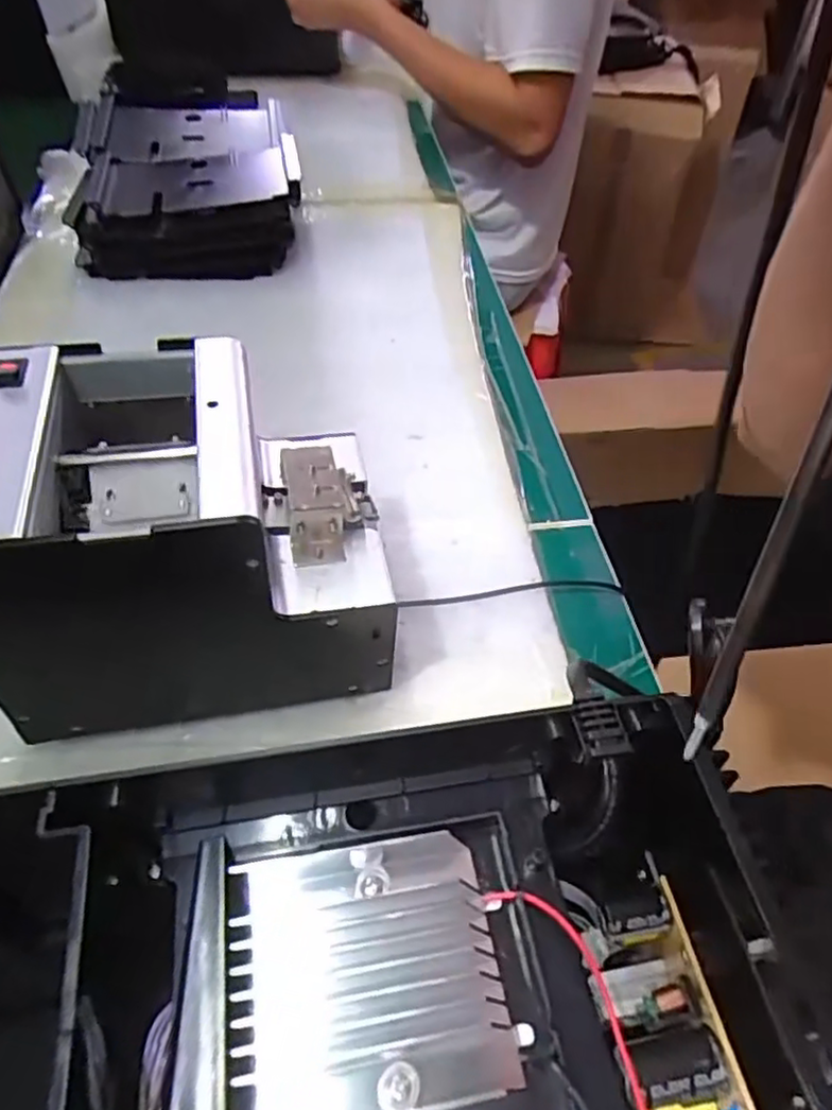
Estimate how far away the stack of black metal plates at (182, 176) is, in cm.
71.6
